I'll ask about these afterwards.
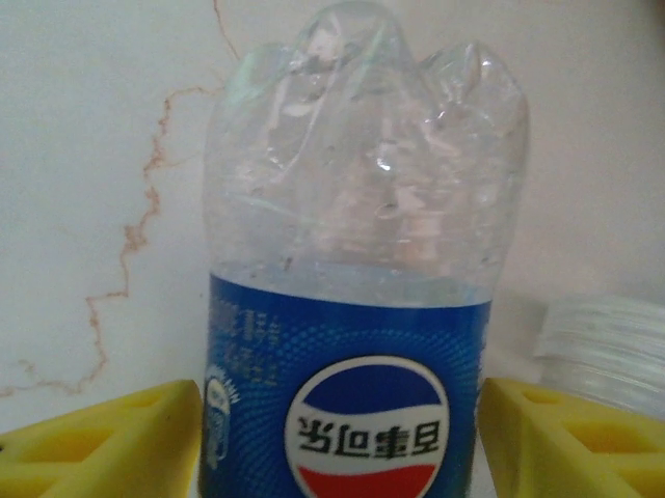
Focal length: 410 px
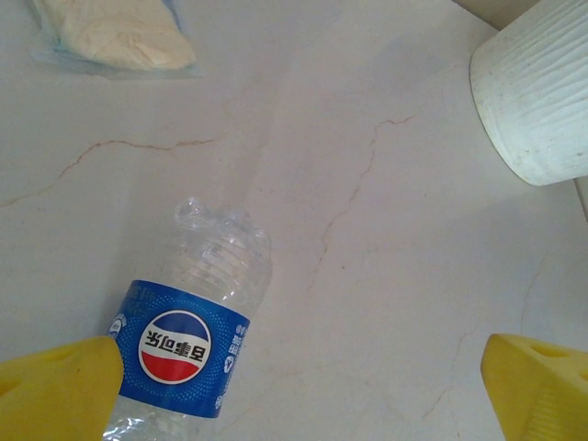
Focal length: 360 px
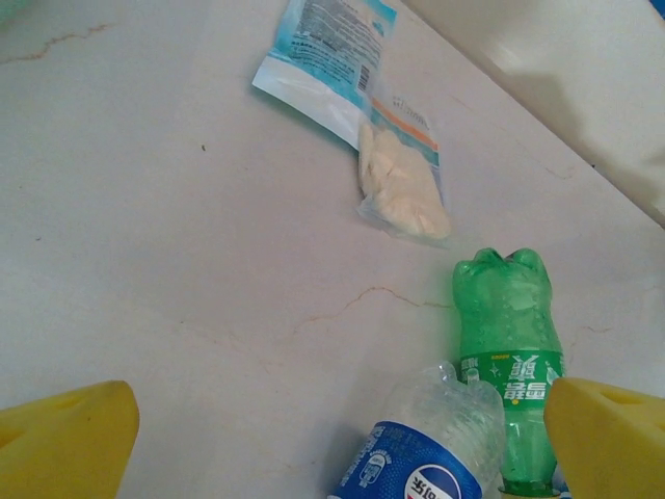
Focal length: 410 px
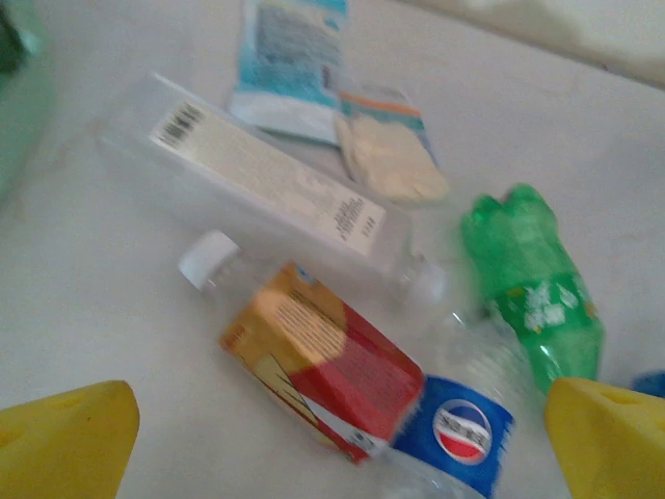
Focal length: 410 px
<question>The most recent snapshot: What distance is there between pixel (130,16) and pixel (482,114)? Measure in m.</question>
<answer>Approx. 0.304m</answer>
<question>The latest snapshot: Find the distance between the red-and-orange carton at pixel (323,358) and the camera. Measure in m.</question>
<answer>Approx. 0.184m</answer>
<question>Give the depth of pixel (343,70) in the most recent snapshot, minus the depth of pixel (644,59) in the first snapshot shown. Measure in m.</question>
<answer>0.204m</answer>
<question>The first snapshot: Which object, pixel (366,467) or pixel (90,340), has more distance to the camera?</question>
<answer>Pixel (90,340)</answer>
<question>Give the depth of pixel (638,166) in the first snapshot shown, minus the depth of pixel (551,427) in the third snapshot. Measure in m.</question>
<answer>0.037m</answer>
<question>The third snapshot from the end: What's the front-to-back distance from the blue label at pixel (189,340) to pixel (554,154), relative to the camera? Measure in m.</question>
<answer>Approx. 0.286m</answer>
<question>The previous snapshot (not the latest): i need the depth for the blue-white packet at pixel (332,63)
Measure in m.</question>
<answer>Approx. 0.279m</answer>
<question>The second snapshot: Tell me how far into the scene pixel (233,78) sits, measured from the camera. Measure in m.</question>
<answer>Approx. 0.254m</answer>
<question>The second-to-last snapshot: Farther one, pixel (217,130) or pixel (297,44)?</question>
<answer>Pixel (297,44)</answer>
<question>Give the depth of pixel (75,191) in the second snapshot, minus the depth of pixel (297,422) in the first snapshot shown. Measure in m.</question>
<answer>0.111m</answer>
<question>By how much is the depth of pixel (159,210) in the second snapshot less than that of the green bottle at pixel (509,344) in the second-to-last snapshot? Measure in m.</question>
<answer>0.034m</answer>
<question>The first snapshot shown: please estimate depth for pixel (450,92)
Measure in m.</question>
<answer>Approx. 0.126m</answer>
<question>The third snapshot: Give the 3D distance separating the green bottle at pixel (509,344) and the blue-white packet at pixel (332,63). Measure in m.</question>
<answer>Approx. 0.214m</answer>
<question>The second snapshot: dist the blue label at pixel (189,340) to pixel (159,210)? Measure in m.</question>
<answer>Approx. 0.089m</answer>
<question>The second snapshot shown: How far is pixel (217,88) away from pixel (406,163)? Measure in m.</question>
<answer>Approx. 0.190m</answer>
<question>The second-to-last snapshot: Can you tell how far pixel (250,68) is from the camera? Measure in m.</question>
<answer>Approx. 0.260m</answer>
